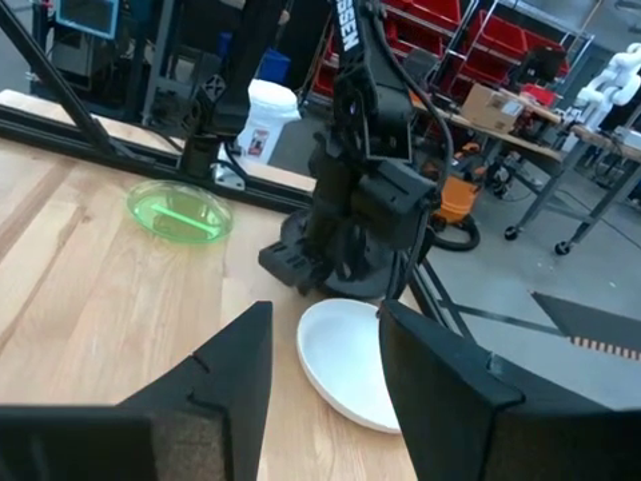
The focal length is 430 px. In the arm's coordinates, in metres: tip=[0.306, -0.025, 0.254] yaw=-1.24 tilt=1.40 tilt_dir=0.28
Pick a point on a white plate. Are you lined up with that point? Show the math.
White plate: pixel (338, 326)
Spot straight below the gripper: below the image
Error right in the image: about 0.146 m
Error up in the image: about 0.322 m
Image right, in the arm's axes = (cos(yaw), sin(yaw)) = (cos(-1.24), sin(-1.24)) = (0.325, -0.946)
Image up, in the arm's axes = (-sin(yaw), cos(yaw)) = (0.946, 0.325)
Move = error right * image right + error up * image up = 0.146 * (0.325, -0.946) + 0.322 * (0.946, 0.325) = (0.352, -0.033) m
Goal = tip + move = (0.306, -0.025) + (0.352, -0.033) = (0.658, -0.058) m
Length of the move = sqrt(0.352^2 + (-0.033)^2) = 0.354 m
Lined up (within 0.02 m)? 0.354 >= 0.02, so no
